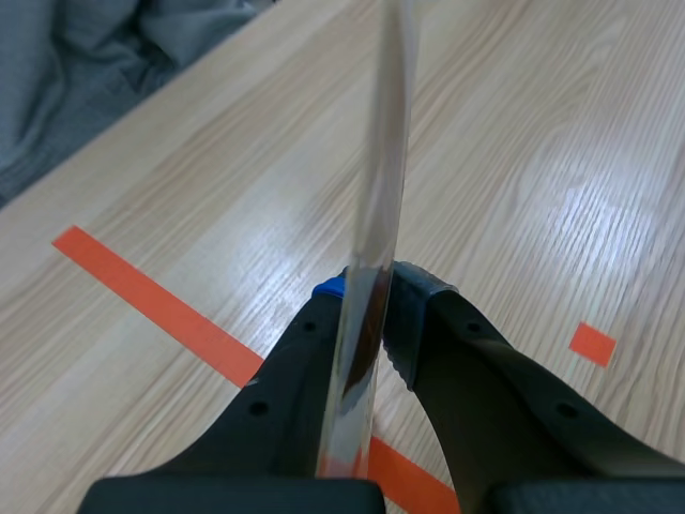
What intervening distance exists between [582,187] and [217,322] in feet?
0.849

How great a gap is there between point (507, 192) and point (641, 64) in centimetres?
18.3

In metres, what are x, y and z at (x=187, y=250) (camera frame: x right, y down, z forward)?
(-0.109, -0.010, 0.290)

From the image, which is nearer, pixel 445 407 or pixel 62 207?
pixel 445 407

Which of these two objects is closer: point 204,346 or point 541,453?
point 541,453

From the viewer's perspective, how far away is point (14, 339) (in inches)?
10.46

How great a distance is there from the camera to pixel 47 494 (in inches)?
8.56

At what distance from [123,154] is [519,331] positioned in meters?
0.329

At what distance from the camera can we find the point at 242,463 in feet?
0.192

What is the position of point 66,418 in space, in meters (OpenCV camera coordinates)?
(-0.159, 0.087, 0.237)

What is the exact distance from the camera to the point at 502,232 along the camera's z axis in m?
0.274

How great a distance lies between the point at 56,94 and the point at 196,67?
17.5 centimetres

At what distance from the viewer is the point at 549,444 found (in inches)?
2.51

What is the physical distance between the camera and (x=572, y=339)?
9.21 inches

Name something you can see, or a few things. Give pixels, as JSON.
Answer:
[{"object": "card", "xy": [384, 161]}]

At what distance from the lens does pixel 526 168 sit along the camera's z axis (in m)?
0.300

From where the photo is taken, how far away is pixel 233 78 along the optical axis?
383 millimetres

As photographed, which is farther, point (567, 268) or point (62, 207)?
point (62, 207)
